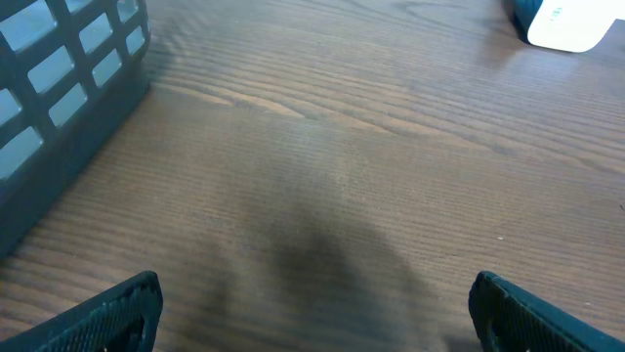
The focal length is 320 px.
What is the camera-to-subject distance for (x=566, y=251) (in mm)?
211

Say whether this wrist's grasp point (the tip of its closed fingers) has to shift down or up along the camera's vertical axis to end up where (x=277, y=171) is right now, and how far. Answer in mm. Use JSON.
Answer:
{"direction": "up", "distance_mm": 36}

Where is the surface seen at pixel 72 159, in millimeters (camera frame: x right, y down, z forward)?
(-146, -9, 189)

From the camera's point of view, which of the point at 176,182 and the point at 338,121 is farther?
the point at 338,121

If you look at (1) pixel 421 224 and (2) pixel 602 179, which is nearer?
(1) pixel 421 224

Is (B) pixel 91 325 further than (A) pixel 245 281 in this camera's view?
No

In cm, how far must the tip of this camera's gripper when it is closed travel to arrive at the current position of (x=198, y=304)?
9.6

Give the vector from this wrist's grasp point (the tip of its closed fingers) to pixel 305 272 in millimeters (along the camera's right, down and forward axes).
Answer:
(-5, 21, 85)

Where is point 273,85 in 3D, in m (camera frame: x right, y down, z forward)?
(-0.036, -0.079, 0.279)

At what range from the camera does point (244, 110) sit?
0.255 metres

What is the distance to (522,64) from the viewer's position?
358mm

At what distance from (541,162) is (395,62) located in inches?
6.42

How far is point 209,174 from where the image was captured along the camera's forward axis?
213 mm

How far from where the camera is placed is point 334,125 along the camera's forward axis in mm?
257

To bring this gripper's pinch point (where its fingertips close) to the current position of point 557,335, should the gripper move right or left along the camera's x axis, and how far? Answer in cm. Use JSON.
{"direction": "right", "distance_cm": 4.9}

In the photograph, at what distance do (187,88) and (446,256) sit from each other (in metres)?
0.234

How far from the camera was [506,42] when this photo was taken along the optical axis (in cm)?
38.5

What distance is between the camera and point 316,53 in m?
0.318

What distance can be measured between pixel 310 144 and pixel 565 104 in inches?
10.81

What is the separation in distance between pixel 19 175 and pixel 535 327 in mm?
209

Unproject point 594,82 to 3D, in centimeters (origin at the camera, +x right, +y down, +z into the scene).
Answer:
(31.3, -10.4, 35.2)

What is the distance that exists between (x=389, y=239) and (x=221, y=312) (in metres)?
0.107

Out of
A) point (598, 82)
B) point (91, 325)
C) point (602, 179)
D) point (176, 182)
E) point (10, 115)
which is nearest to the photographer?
point (91, 325)

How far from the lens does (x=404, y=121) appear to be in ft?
0.890

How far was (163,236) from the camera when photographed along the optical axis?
18.3 cm

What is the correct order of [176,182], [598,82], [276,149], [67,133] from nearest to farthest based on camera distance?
[67,133]
[176,182]
[276,149]
[598,82]

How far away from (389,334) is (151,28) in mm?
335
